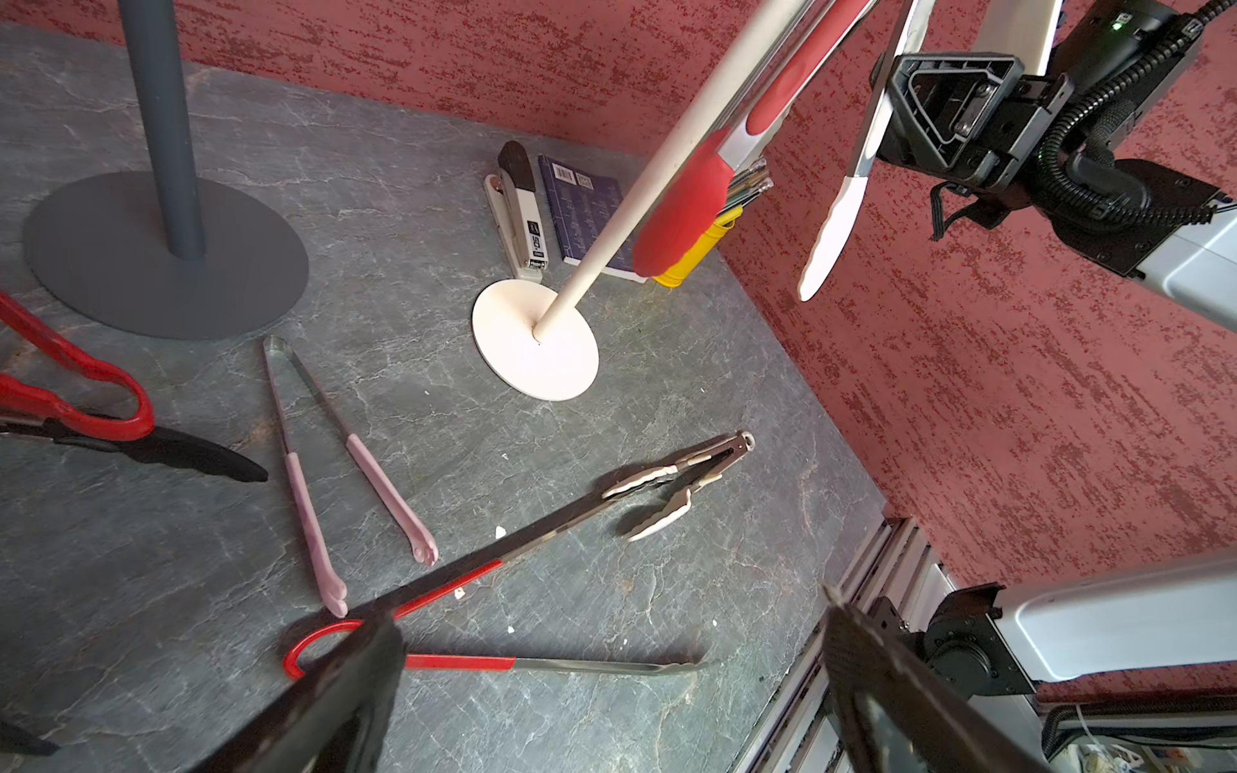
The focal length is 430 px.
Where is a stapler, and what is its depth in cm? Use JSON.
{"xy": [509, 186], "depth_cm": 48.3}
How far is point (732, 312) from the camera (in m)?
0.717
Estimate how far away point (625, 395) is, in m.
0.486
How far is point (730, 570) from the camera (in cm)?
44.3
